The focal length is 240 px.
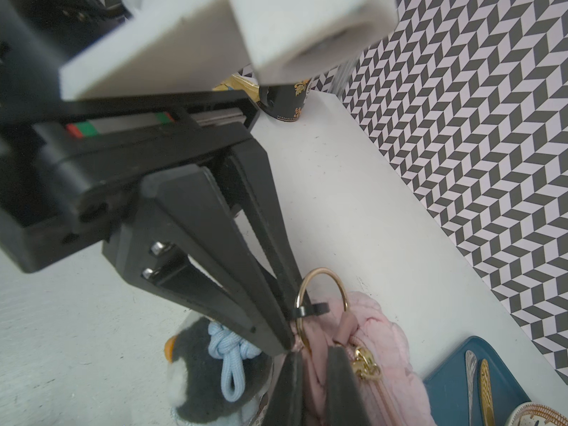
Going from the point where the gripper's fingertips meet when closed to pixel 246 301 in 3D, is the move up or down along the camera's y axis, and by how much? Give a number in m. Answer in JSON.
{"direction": "up", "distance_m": 0.022}

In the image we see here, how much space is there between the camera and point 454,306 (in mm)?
388

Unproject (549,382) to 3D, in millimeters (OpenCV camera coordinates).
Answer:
(434, 259, 363)

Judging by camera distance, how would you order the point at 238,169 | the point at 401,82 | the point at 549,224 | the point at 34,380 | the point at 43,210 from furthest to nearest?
1. the point at 401,82
2. the point at 549,224
3. the point at 34,380
4. the point at 238,169
5. the point at 43,210

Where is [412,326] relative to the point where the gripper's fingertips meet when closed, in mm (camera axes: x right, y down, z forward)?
(179, 97, 236)

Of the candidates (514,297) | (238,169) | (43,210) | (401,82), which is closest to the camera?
(43,210)

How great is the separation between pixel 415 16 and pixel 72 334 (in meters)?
0.731

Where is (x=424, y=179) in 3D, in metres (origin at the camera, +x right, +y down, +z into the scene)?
(0.318, -0.070, 0.529)

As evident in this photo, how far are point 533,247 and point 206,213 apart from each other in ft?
1.801

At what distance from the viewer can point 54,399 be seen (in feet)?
0.565

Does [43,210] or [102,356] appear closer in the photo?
[43,210]

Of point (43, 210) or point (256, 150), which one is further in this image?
point (256, 150)

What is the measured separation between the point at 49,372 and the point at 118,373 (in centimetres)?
4.5

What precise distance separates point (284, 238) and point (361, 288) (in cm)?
27.1

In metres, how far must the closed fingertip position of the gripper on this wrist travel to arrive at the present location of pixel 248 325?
0.022

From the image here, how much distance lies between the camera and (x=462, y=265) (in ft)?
1.510

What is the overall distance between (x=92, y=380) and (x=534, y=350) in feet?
2.075

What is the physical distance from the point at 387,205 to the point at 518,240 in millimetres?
223

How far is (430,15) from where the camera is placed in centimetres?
48.5

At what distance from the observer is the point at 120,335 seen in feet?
0.677

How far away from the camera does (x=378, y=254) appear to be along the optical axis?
1.292ft

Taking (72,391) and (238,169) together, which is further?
(72,391)

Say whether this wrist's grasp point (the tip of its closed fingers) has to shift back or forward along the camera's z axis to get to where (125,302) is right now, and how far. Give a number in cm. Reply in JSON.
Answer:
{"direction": "forward", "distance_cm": 12.8}

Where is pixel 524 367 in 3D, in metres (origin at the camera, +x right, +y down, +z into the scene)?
(0.391, 0.234, 0.364)

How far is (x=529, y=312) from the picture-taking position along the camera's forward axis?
402 mm

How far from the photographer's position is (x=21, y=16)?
0.224ft

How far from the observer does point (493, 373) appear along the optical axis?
32.5 centimetres
